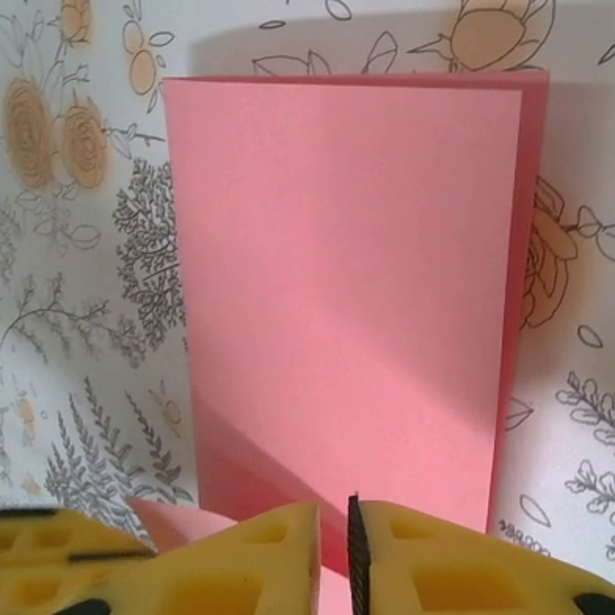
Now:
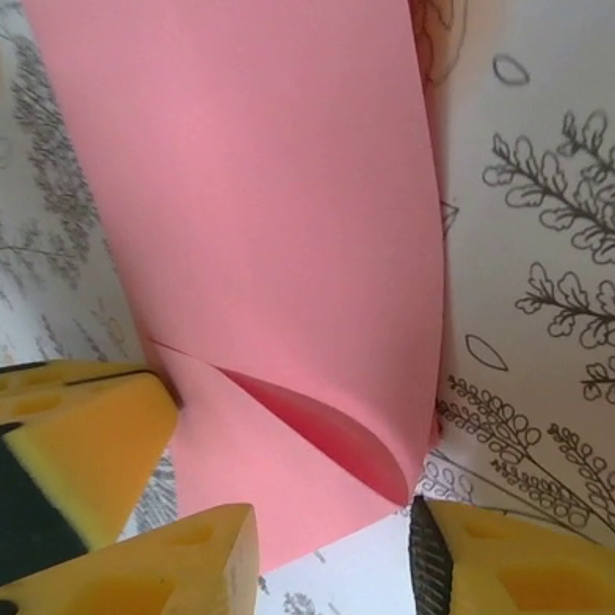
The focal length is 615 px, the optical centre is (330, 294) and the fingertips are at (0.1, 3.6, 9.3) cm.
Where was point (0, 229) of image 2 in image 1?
[58, 296]
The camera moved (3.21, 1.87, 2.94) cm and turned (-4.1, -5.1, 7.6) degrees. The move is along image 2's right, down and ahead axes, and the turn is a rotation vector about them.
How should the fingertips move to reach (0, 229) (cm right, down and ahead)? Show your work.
Same point in image 1: (58, 296)
Lens distortion: small
Without the rotation = (58, 296) rotated by (4.1, 5.1, -7.6) degrees = (121, 284)
Disparity in x = 121 - 0 = 121 px
Pixels from centre = 121 - 330 = -209 px
Depth = (focal length * move right - pixels from centre * move ahead) / disparity = (615 * 3.21 - (-209) * 2.94) / 121 = (1974.15 - (-614.46)) / 121 = 2588.61 / 121 = 21.4 cm
Right of the camera: about -11.7 cm
Down from the camera: about -2.3 cm
Offset = (right, down, depth) - fingertips = (-11.7, -2.3, 21.4) - (0.1, 3.6, 9.3) = (-11.8, -5.9, 12.1) cm
Would closing now pinch that exact spot? no
